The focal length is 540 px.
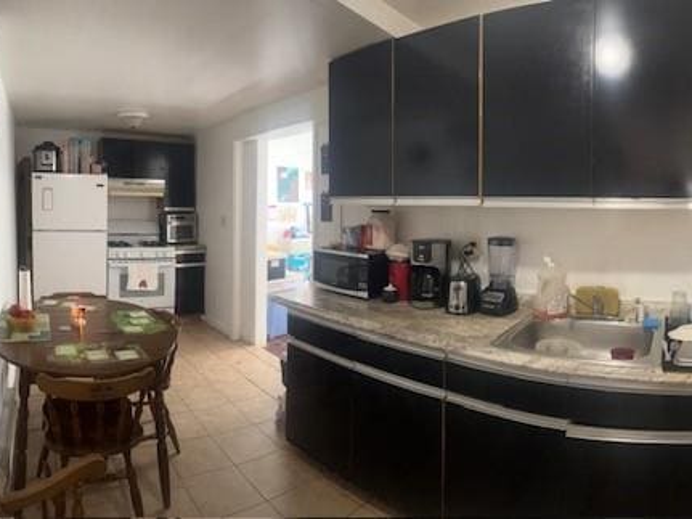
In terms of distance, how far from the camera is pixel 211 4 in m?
2.15

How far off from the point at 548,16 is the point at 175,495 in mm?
2357

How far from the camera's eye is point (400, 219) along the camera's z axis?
109 inches

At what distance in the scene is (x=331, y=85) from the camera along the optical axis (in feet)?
8.84

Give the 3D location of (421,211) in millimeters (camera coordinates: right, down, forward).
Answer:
(376, -238, 2661)

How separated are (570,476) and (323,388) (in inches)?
42.5

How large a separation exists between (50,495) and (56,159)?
4.63 meters

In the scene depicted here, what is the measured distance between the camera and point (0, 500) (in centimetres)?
111

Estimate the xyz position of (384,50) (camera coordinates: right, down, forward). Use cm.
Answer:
(17, -90, 235)

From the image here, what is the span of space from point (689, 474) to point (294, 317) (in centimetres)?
162

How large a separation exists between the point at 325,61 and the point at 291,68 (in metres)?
0.27

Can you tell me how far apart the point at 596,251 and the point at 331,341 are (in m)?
1.14

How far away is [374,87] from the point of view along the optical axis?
241 cm

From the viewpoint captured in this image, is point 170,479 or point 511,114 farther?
point 170,479

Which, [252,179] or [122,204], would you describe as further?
[122,204]

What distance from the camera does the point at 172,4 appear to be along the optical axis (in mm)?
2179

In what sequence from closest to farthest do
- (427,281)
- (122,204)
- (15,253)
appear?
1. (427,281)
2. (15,253)
3. (122,204)

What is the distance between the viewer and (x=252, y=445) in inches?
109

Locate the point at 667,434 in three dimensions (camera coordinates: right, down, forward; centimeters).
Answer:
(87, 47, 141)

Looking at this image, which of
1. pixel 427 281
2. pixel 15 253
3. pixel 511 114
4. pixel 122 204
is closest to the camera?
pixel 511 114

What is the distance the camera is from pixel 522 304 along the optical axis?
7.49ft

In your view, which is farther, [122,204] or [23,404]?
[122,204]

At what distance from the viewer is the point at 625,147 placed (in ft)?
5.72
